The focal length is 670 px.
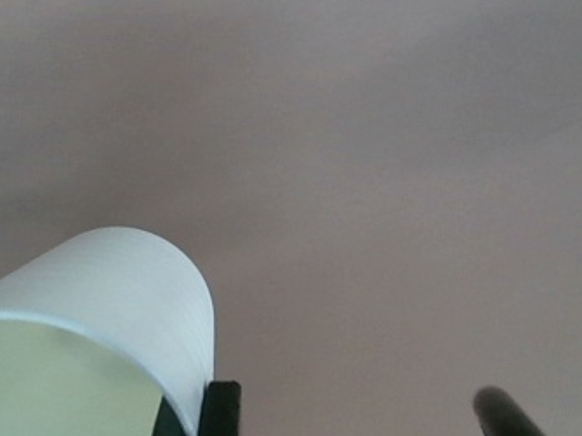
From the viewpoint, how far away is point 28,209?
359 millimetres

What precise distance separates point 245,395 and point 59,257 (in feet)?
0.89

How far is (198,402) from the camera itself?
0.15 metres

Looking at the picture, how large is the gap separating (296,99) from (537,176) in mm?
142

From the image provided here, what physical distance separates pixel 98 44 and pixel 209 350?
0.684 ft

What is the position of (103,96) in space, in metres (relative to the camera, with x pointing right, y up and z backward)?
(-0.098, 0.063, -0.341)

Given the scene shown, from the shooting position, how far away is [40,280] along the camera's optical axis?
14.1 centimetres

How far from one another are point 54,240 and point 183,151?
0.09m

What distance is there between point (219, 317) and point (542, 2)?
244mm

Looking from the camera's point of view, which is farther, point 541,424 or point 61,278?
point 541,424

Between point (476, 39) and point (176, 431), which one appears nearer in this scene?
point (176, 431)

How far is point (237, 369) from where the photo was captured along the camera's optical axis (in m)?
0.41

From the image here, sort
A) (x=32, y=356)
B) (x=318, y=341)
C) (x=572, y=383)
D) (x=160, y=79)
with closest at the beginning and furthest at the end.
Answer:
(x=32, y=356) → (x=160, y=79) → (x=318, y=341) → (x=572, y=383)

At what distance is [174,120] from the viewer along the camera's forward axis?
13.75 inches

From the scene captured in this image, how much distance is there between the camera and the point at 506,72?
1.169ft

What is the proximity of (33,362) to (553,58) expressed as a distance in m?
0.29

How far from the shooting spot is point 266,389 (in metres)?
0.41

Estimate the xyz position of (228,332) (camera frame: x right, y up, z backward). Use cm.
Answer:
(-3.7, -6.7, -39.8)

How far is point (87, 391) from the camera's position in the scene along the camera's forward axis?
0.20 metres

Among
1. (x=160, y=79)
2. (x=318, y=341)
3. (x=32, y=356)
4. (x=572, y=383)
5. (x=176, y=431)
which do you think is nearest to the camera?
(x=176, y=431)

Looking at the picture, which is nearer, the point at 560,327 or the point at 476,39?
the point at 476,39

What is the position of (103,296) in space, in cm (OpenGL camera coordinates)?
(-3.9, -1.6, -14.0)

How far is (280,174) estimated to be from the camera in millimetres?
366
